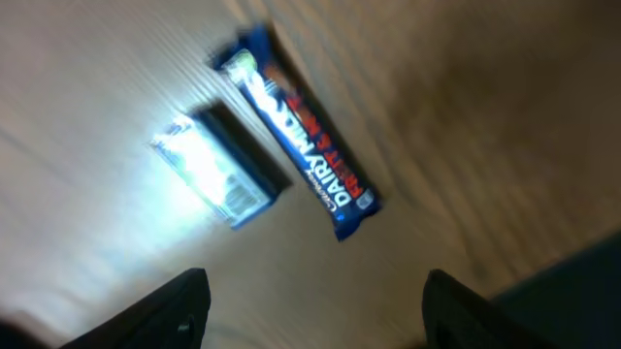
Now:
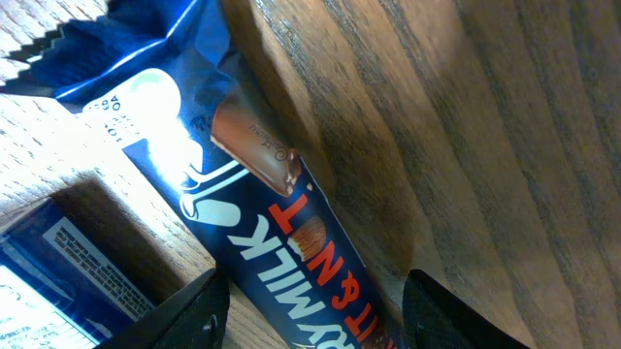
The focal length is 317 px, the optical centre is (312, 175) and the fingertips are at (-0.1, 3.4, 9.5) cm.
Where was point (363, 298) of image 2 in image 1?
[333, 147]
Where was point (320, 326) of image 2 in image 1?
[314, 156]
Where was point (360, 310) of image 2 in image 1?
[332, 151]
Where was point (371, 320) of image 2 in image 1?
[338, 159]
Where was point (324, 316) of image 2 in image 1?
[314, 151]
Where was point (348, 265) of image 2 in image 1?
[323, 129]
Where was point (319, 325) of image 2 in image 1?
[313, 156]
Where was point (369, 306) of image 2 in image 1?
[336, 152]
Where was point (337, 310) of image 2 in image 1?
[320, 148]
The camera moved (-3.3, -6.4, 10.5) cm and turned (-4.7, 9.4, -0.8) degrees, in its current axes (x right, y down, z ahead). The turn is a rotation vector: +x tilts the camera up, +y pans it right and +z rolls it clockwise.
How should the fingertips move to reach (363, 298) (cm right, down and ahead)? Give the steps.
Same point in image 1: (333, 147)
Lens distortion: small
With the camera's turn undone = (333, 147) rotated by (4.7, -9.4, 0.8) degrees = (281, 120)
Disparity in y = 120 - 298 = -178 px
Pixels from centre = 120 - 175 = -55 px
Depth = (focal length · move down - pixels from centre · move ahead) / disparity = (317 · (-6.4) - (-55) · 10.5) / (-178) = (-2028.8 - (-577.5)) / (-178) = -1451.3 / (-178) = 8.2 cm
Right of the camera = (x - centre x) · depth / focal length = (363 - 312) · 8.2 / 317 = 1.3 cm
Down from the camera = (y - centre y) · depth / focal length = (298 - 175) · 8.2 / 317 = 3.2 cm
From the fingertips = (right, down, depth) - fingertips = (1.3, 3.2, 8.2) - (-0.1, 3.4, 9.5) = (1.4, -0.2, -1.3) cm
Would closing now pinch that exact spot? yes
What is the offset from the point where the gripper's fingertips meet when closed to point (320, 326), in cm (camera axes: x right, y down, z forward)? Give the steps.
Same point in image 1: (314, 156)
Lens distortion: small
With the camera's turn undone = (314, 156) rotated by (4.7, -9.4, 0.8) degrees = (262, 129)
Disparity in y = 129 - 326 = -197 px
Pixels from centre = 129 - 175 = -46 px
Depth = (focal length · move down - pixels from centre · move ahead) / disparity = (317 · (-6.4) - (-46) · 10.5) / (-197) = (-2028.8 - (-483)) / (-197) = -1545.8 / (-197) = 7.8 cm
Right of the camera = (x - centre x) · depth / focal length = (320 - 312) · 7.8 / 317 = 0.2 cm
Down from the camera = (y - centre y) · depth / focal length = (326 - 175) · 7.8 / 317 = 3.7 cm
From the fingertips = (right, down, depth) - fingertips = (0.2, 3.7, 7.8) - (-0.1, 3.4, 9.5) = (0.3, 0.3, -1.7) cm
Would closing now pinch that exact spot? yes
